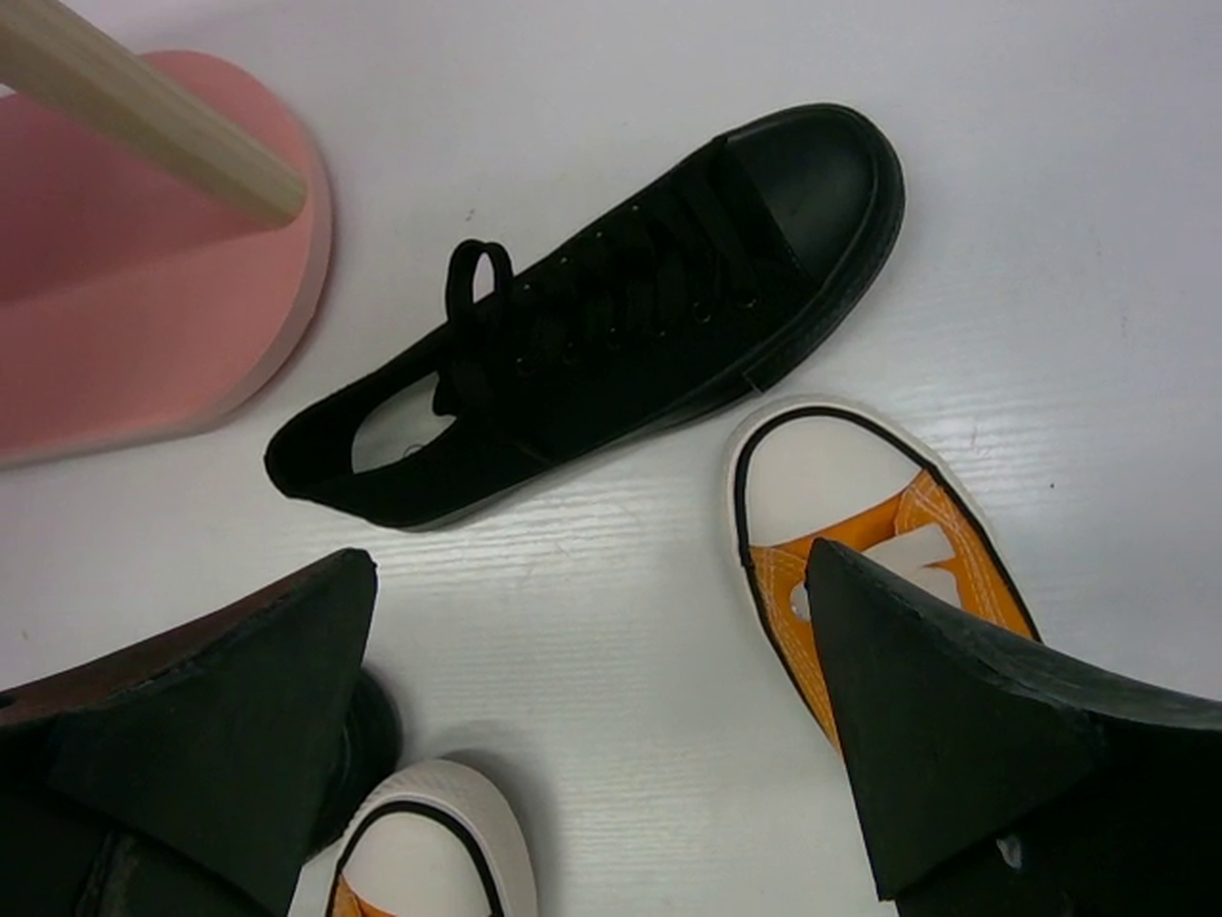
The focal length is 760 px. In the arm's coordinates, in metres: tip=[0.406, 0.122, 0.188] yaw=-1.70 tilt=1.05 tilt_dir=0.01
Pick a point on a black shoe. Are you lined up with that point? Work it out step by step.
Black shoe: pixel (684, 300)
Spot straight below the gripper: (695, 571)
Gap right in the picture ~ 0.006 m
Gap up in the picture ~ 0.093 m
Picture right, in the arm's axes = (cos(yaw), sin(yaw)) = (cos(-1.70), sin(-1.70)) = (-0.129, -0.992)
Picture up, in the arm's axes = (-sin(yaw), cos(yaw)) = (0.992, -0.129)
Move = gap right * picture right + gap up * picture up = 0.006 * (-0.129, -0.992) + 0.093 * (0.992, -0.129) = (0.091, -0.018) m
Target = tip + move = (0.406, 0.122) + (0.091, -0.018) = (0.497, 0.104) m
Length of the move = sqrt(0.091**2 + (-0.018)**2) = 0.093 m
Lined up (within 0.02 m)? 0.093 >= 0.02, so no
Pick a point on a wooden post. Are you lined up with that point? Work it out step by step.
Wooden post: pixel (58, 58)
Spot straight below the gripper: (695, 571)
Gap right in the picture ~ -0.162 m
Gap up in the picture ~ 0.148 m
Picture right, in the arm's axes = (cos(yaw), sin(yaw)) = (cos(-1.70), sin(-1.70)) = (-0.129, -0.992)
Picture up, in the arm's axes = (-sin(yaw), cos(yaw)) = (0.992, -0.129)
Move = gap right * picture right + gap up * picture up = -0.162 * (-0.129, -0.992) + 0.148 * (0.992, -0.129) = (0.168, 0.142) m
Target = tip + move = (0.406, 0.122) + (0.168, 0.142) = (0.574, 0.264) m
Length of the move = sqrt(0.168**2 + 0.142**2) = 0.220 m
Lined up (within 0.02 m)? 0.220 >= 0.02, so no
